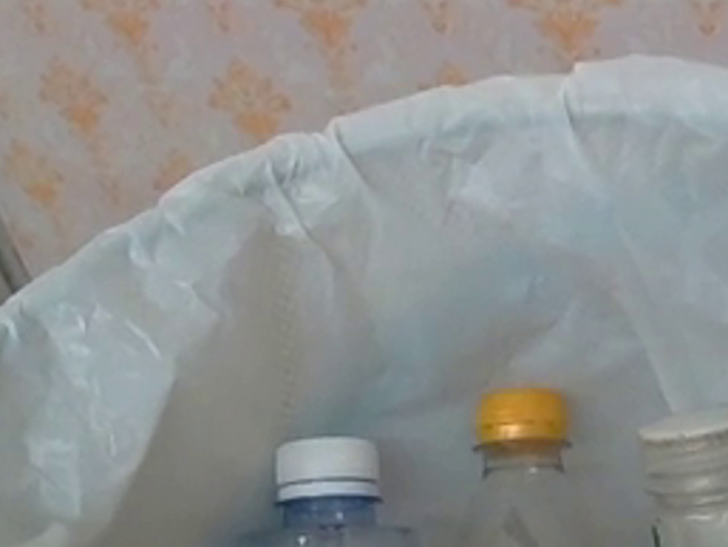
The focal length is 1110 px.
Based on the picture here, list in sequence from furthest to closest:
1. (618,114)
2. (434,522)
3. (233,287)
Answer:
(434,522), (233,287), (618,114)

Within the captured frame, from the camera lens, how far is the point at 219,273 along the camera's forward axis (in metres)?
0.322

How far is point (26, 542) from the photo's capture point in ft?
0.869

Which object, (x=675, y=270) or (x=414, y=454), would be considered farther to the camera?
(x=414, y=454)

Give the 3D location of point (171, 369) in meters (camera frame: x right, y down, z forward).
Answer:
(-0.051, 0.026, 0.306)

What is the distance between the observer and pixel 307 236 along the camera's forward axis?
13.09 inches

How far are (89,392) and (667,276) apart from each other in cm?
15.9

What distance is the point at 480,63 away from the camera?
0.595 meters

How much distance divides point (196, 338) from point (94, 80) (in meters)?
0.473

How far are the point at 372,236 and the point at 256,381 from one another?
55mm

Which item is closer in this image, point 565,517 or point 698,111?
point 698,111

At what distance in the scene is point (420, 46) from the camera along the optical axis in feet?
1.999

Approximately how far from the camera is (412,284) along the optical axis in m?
0.345

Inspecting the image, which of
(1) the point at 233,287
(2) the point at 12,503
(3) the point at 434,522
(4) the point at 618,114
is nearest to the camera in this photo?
(2) the point at 12,503

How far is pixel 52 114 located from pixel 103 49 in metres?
0.082

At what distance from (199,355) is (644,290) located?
0.128 m

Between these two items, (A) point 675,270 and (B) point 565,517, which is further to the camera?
(B) point 565,517

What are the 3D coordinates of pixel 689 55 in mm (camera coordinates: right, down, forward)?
(157, -105, 530)

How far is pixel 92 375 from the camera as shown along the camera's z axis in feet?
0.963

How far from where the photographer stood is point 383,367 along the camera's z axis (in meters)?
0.360

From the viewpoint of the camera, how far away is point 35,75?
0.779 m

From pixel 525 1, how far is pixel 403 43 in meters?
0.079

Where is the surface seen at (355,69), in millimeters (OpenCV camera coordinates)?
(-3, -112, 641)
